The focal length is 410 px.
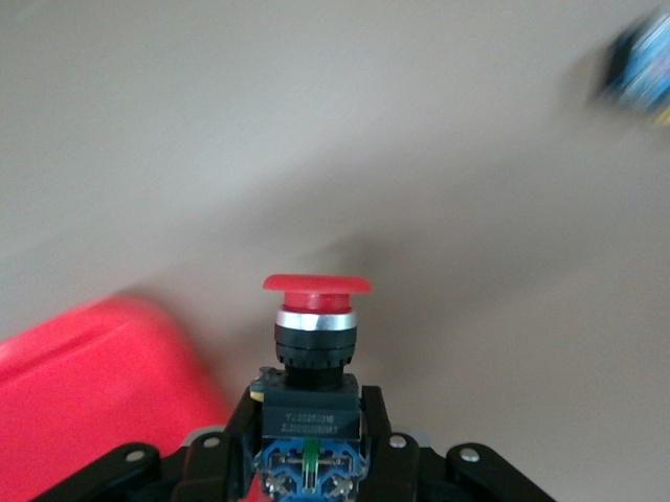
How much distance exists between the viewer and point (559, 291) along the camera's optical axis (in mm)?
256

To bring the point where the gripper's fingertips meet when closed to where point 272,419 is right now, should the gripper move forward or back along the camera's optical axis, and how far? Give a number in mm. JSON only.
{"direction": "back", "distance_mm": 34}

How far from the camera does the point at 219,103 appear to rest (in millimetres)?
225

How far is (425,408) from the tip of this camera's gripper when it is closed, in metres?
0.129

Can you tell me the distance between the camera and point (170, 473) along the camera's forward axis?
10.9 centimetres

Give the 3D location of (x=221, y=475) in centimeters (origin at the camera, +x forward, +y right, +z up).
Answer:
(9.6, -2.8, -5.3)

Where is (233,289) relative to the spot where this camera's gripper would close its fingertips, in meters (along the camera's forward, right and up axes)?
(0.080, -0.052, 0.042)

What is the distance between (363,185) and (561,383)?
186 millimetres

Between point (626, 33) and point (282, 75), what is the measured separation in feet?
0.638

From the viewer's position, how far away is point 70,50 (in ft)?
0.708

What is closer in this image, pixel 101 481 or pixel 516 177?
pixel 101 481

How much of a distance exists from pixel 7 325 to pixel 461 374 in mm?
281

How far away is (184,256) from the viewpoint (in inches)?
9.41

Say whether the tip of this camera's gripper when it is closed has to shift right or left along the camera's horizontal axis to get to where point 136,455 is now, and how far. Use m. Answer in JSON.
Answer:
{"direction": "left", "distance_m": 0.043}

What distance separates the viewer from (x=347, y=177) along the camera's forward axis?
236mm

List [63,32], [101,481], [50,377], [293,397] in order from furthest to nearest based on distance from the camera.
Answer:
[50,377]
[63,32]
[293,397]
[101,481]

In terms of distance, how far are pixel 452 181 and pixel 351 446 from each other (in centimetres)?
16.4

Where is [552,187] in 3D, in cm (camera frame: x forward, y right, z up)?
(24.3, 12.9, 4.1)

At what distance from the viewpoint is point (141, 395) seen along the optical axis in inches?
9.87

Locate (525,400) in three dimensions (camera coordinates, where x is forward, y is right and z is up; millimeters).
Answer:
(269, 125, -96)

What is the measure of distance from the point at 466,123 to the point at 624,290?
14.9cm

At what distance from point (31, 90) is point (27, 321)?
0.133 metres

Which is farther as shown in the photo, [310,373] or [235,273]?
[235,273]

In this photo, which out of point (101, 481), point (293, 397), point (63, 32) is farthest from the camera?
point (63, 32)

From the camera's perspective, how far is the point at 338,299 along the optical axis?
0.145m

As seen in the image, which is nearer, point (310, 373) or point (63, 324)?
point (310, 373)

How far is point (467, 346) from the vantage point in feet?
0.853
